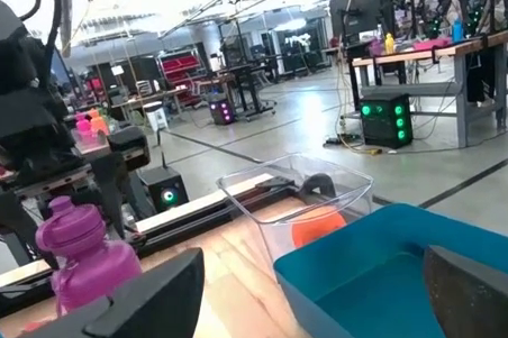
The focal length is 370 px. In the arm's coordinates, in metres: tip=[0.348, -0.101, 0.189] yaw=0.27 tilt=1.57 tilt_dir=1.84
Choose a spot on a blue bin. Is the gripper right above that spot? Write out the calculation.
Blue bin: pixel (351, 276)
Spot straight below the gripper: below the image
Gap right in the image: about 0.025 m
Gap up in the image: about 0.276 m
Image right, in the arm's axes = (cos(yaw), sin(yaw)) = (cos(0.27), sin(0.27)) = (0.964, 0.267)
Image up, in the arm's axes = (-sin(yaw), cos(yaw)) = (-0.267, 0.964)
Move = gap right * image right + gap up * image up = 0.025 * (0.964, 0.267) + 0.276 * (-0.267, 0.964) = (-0.050, 0.273) m
New position = tip + move = (0.348, -0.101) + (-0.050, 0.273) = (0.298, 0.172) m
Length of the move = sqrt((-0.050)^2 + 0.273^2) = 0.278 m
Lined up (within 0.02 m)? 0.278 >= 0.02, so no
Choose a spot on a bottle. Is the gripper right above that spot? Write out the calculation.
Bottle: pixel (99, 259)
Spot straight below the gripper: below the image
Gap right in the image: about -0.190 m
Gap up in the image: about 0.181 m
Image right, in the arm's axes = (cos(yaw), sin(yaw)) = (cos(0.27), sin(0.27)) = (0.964, 0.267)
Image up, in the arm's axes = (-sin(yaw), cos(yaw)) = (-0.267, 0.964)
Move = gap right * image right + gap up * image up = -0.190 * (0.964, 0.267) + 0.181 * (-0.267, 0.964) = (-0.231, 0.124) m
New position = tip + move = (0.348, -0.101) + (-0.231, 0.124) = (0.117, 0.023) m
Length of the move = sqrt((-0.231)^2 + 0.124^2) = 0.262 m
Lined up (within 0.02 m)? 0.262 >= 0.02, so no
